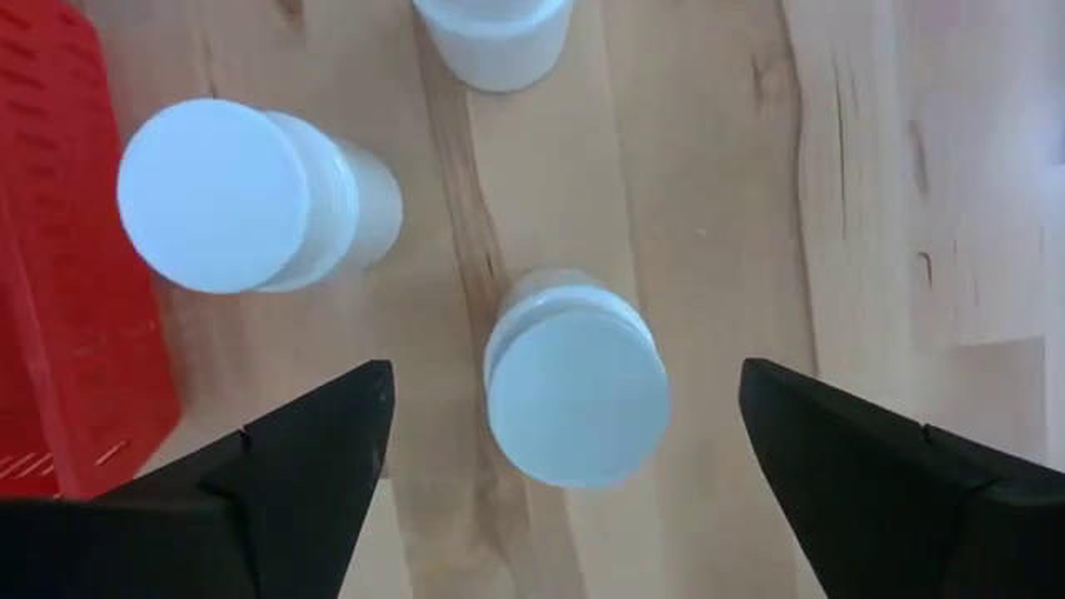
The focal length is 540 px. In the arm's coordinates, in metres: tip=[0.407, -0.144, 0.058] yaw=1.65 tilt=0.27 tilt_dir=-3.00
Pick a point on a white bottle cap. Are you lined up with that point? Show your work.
White bottle cap: pixel (576, 396)
Going straight down, the gripper lands at: (581, 387)
Gap right in the image ≈ -0.002 m
Gap up in the image ≈ -0.001 m
Image right, in the arm's axes = (cos(yaw), sin(yaw)) = (cos(1.65), sin(1.65)) = (-0.079, 0.997)
Image up, in the arm's axes = (-sin(yaw), cos(yaw)) = (-0.997, -0.079)
Move = gap right × image right + gap up × image up = -0.002 × (-0.079, 0.997) + (-0.001) × (-0.997, -0.079) = (0.001, -0.002) m
New position = tip + move = (0.407, -0.144) + (0.001, -0.002) = (0.408, -0.146) m
Distance to move = √(0.001² + (-0.002)²) = 0.002 m
Lined up (within 0.02 m)? 0.002 < 0.02, so yes
